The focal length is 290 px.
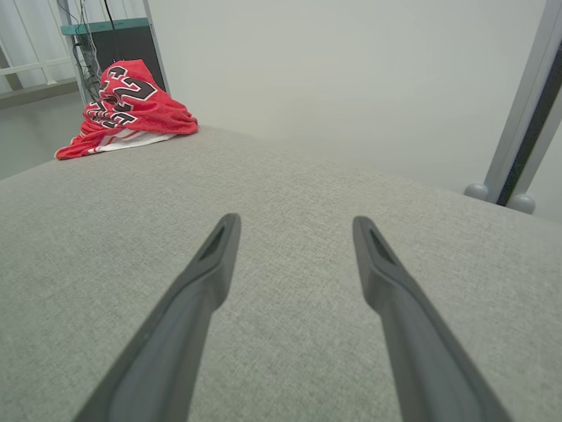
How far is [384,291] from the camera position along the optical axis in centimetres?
7.6

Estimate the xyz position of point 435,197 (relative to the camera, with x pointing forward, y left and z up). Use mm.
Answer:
(290, -163, 14)

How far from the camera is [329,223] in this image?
0.814 ft

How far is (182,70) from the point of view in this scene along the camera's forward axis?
3.063 feet

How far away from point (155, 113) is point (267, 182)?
236 mm

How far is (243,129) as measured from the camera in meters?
0.881

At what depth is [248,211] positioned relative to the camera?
26.9cm

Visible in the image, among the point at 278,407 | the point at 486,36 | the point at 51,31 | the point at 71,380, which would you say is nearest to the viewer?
the point at 278,407

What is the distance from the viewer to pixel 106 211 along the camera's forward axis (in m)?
0.286

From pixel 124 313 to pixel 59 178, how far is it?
0.903ft

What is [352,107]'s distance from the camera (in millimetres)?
617

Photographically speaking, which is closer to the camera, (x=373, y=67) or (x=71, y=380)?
(x=71, y=380)

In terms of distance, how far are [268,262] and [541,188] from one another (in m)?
0.532

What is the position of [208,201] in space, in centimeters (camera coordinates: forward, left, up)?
(28.6, 7.1, 0.9)

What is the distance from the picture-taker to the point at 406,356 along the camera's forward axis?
6.1 centimetres

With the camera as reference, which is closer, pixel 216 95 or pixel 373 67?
pixel 373 67

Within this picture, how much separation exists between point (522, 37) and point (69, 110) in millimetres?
2607

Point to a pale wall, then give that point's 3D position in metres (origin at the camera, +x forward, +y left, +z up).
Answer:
(336,70), at (0.600, -0.120, 0.301)
